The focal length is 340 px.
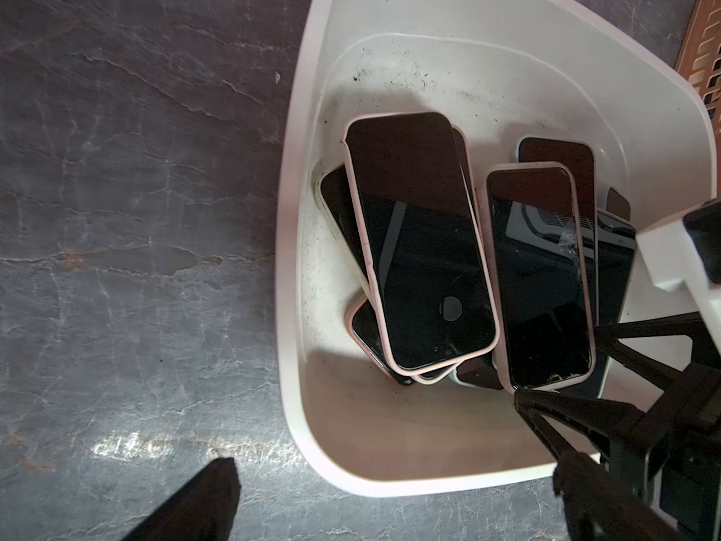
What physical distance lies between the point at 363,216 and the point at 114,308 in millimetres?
146

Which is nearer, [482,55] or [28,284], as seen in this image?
[28,284]

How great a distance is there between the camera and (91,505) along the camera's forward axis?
200 millimetres

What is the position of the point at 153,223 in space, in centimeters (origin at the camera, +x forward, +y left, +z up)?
(20.8, 11.6, 2.5)

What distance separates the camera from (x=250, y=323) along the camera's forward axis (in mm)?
224

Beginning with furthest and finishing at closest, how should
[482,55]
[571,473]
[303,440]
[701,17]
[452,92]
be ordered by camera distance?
[701,17] → [452,92] → [482,55] → [303,440] → [571,473]

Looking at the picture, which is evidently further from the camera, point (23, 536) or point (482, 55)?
point (482, 55)

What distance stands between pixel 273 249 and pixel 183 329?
68 mm

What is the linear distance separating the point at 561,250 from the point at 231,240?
0.226m

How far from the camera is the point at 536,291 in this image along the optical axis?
0.227 m

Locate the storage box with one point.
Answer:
(296,243)

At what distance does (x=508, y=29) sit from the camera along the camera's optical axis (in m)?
0.222

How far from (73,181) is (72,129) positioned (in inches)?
0.99

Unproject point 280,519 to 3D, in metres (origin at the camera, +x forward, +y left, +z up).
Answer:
(0.230, 0.052, -0.157)

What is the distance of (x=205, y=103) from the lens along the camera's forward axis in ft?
0.705

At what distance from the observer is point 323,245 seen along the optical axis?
0.236 metres

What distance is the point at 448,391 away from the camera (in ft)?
0.838

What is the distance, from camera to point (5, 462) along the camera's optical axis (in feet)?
0.622
